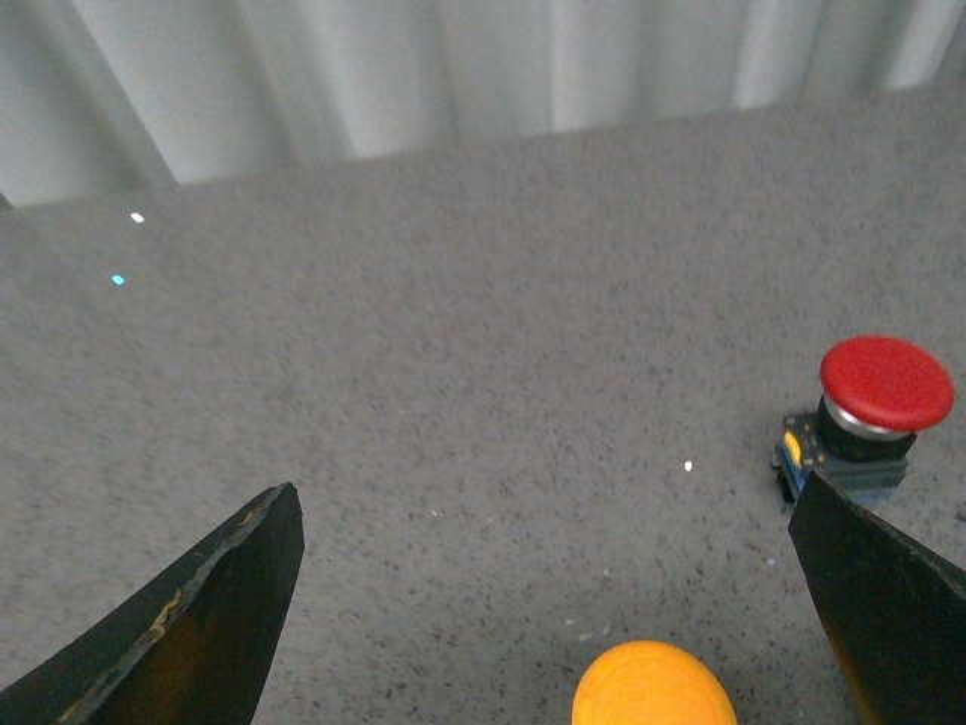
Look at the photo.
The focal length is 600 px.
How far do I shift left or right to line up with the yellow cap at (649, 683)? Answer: Close to 3.2 cm to the right.
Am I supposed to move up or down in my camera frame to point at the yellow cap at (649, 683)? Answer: Down.
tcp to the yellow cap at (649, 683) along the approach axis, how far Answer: 1.0 cm along the approach axis.
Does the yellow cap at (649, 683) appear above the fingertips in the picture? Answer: No.
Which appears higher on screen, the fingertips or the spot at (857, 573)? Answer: The fingertips are higher in the photo.
